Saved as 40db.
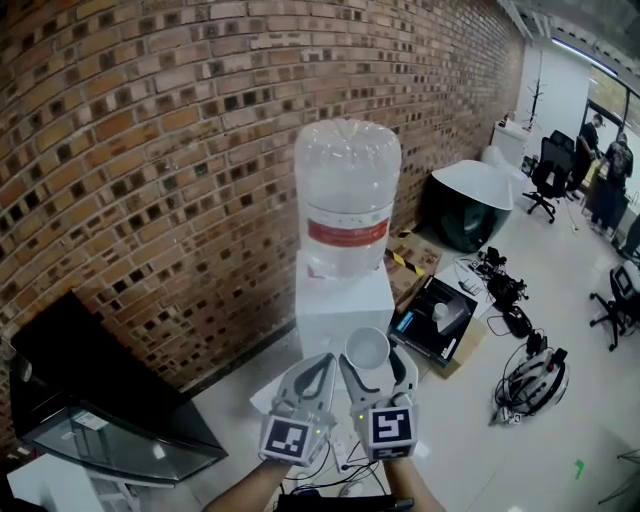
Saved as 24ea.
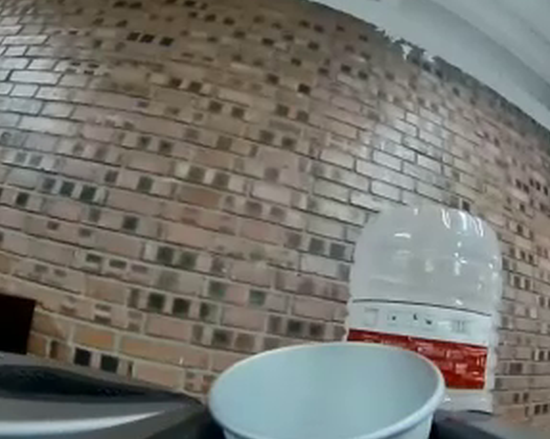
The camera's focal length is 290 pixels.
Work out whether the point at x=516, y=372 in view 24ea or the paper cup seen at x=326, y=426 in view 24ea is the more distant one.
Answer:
The point at x=516, y=372 in view 24ea
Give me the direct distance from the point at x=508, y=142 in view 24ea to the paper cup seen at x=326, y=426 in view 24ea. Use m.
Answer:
Approximately 1.593 m
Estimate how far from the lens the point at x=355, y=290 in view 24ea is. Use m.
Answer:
Approximately 0.393 m
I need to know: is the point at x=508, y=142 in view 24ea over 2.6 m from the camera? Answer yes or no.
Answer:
No
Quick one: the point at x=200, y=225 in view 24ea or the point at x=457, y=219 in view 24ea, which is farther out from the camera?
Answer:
The point at x=200, y=225 in view 24ea
